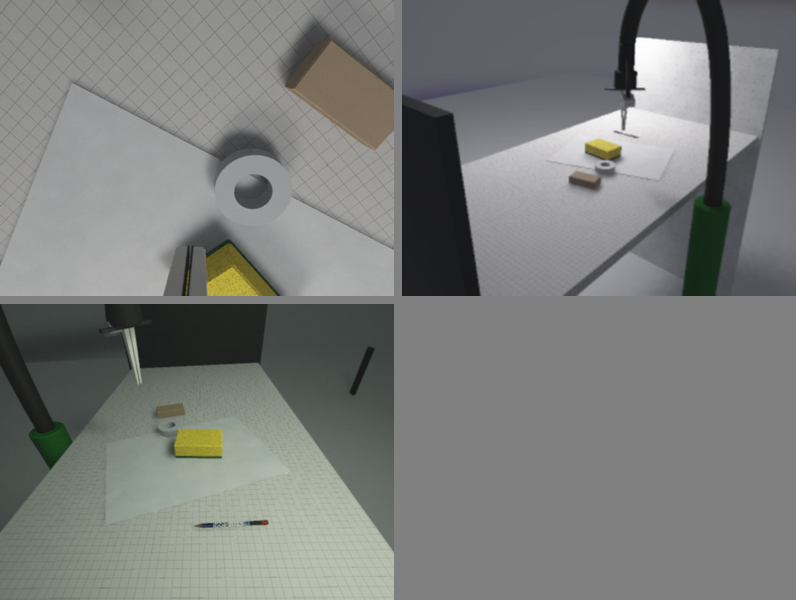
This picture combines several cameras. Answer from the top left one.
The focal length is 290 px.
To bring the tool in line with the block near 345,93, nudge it right.
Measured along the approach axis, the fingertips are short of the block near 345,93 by 0.126 m.
